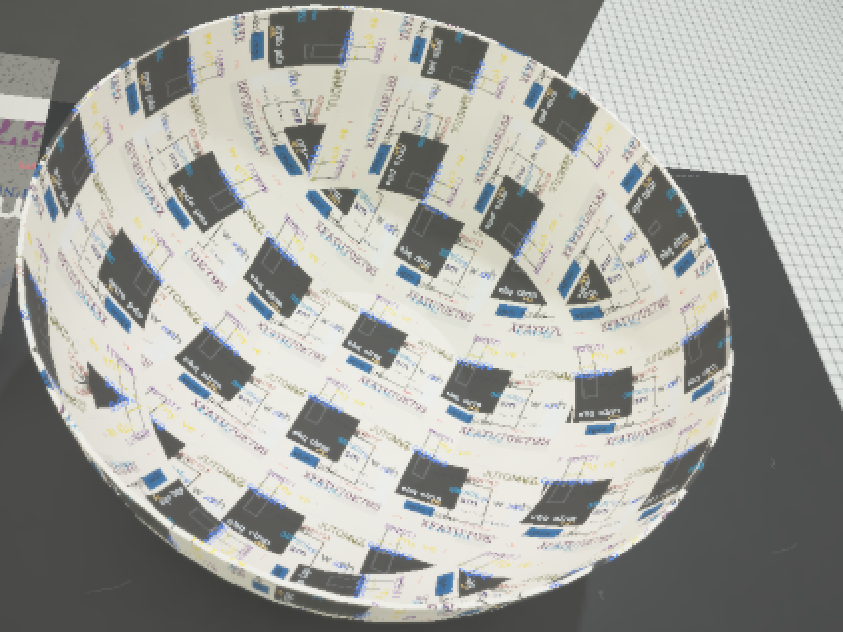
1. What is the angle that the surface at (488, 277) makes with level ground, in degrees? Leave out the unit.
44
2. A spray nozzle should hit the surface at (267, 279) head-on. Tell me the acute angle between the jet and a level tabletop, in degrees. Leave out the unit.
55
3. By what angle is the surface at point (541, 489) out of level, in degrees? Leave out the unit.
48
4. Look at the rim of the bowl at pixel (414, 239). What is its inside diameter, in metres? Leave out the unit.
0.236
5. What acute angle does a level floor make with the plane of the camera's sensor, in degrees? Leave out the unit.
34
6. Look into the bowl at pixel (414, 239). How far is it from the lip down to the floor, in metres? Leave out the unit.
0.116
